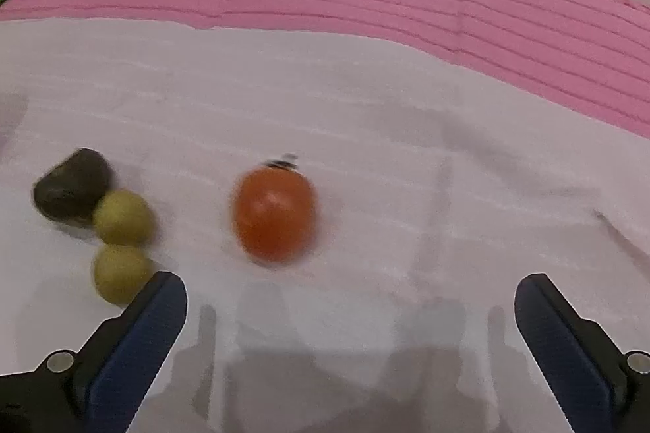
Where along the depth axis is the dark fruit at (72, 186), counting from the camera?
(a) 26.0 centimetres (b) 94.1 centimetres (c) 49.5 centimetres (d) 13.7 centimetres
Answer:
(d)
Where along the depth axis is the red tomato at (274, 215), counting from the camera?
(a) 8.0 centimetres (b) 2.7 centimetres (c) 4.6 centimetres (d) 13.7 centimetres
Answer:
(d)
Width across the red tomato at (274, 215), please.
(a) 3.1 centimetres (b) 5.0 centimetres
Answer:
(a)
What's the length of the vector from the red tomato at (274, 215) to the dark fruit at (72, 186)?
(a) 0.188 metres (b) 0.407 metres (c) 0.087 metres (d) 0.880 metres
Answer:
(c)
